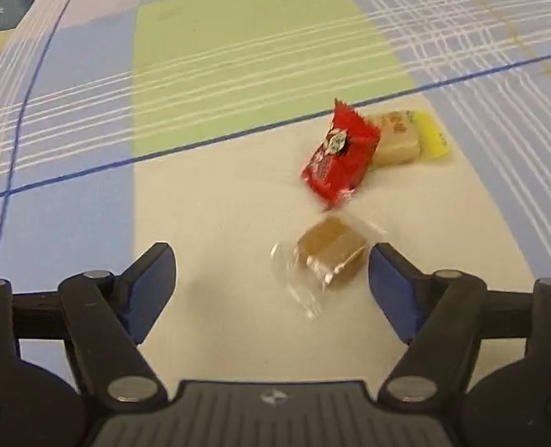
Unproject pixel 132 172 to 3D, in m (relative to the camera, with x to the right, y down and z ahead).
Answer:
(-0.069, -0.023, 0.222)

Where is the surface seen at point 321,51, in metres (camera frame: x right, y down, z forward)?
(0.026, -0.097, 0.257)

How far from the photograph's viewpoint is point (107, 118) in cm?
25.1

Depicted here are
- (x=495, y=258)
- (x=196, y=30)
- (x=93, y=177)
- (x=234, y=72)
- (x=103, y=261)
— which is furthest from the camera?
(x=196, y=30)

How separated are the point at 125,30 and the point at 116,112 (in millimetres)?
97

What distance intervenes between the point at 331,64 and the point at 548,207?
13.8 centimetres

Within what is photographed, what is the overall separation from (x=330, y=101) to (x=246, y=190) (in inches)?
2.57

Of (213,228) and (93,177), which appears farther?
(93,177)

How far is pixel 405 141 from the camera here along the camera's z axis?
0.194 m

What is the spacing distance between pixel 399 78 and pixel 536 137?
78 mm

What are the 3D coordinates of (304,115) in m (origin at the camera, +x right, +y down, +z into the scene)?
(0.014, -0.052, 0.227)

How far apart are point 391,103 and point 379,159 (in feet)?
0.138

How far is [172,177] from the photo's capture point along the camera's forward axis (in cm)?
21.7

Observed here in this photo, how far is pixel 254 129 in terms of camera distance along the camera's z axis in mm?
227

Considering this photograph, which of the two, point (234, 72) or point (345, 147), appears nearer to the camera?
point (345, 147)

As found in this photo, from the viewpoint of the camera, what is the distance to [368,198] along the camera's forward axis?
0.192 meters

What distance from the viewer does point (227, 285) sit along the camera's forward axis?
0.179m

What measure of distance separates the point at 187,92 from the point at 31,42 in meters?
0.184

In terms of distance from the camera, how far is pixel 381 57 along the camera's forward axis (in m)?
0.245

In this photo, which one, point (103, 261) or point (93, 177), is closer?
point (103, 261)

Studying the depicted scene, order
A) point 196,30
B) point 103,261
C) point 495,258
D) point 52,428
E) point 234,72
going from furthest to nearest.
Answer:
point 196,30 > point 234,72 > point 103,261 > point 495,258 > point 52,428

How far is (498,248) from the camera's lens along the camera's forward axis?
0.550ft

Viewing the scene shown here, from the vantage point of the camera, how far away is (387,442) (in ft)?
0.182
